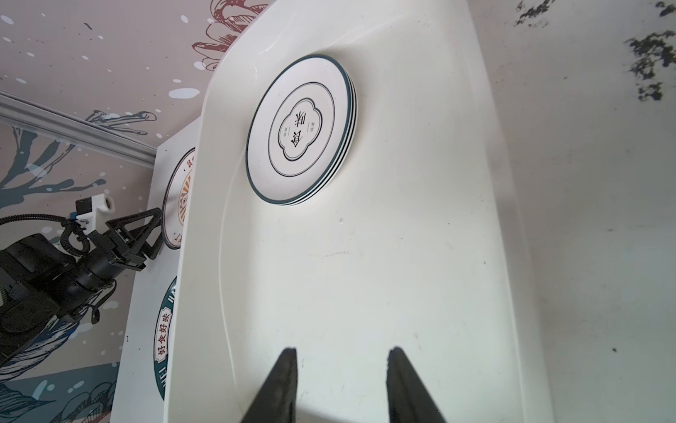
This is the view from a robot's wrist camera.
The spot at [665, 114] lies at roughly 6.7 inches from the camera.
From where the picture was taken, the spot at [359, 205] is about 11.6 inches away.
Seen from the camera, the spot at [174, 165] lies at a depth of 24.4 inches.
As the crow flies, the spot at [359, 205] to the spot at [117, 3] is 17.2 inches.
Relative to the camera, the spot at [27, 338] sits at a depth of 15.5 inches.
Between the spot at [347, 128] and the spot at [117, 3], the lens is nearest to the spot at [347, 128].
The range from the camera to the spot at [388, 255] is 10.4 inches.
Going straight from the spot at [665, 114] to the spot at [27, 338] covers 27.7 inches.
